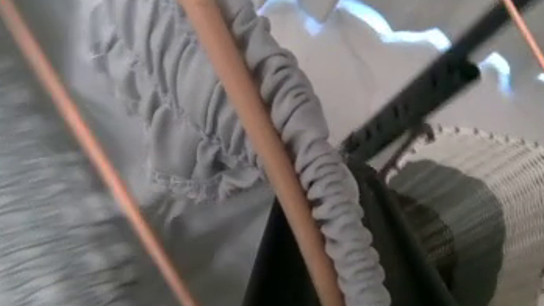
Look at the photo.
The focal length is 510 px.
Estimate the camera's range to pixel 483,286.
91.6 cm
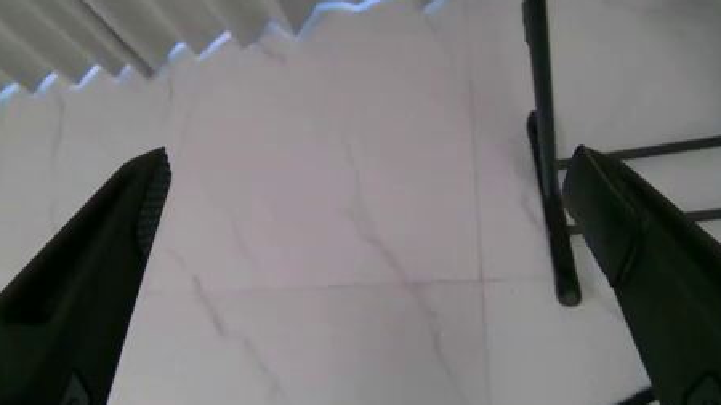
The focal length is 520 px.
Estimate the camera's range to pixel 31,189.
154.7 cm
